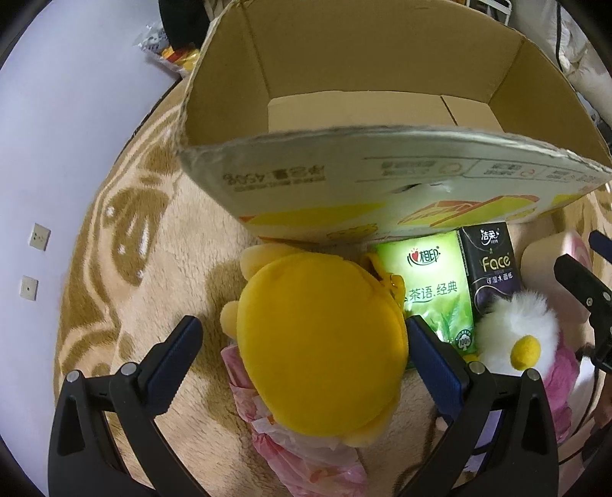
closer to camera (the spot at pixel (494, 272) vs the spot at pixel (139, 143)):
the spot at pixel (494, 272)
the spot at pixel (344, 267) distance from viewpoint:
10.5 centimetres
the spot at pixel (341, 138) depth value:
4.4 centimetres
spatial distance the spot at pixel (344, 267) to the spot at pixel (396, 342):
4.1 centimetres
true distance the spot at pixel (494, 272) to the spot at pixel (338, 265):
10.8 centimetres
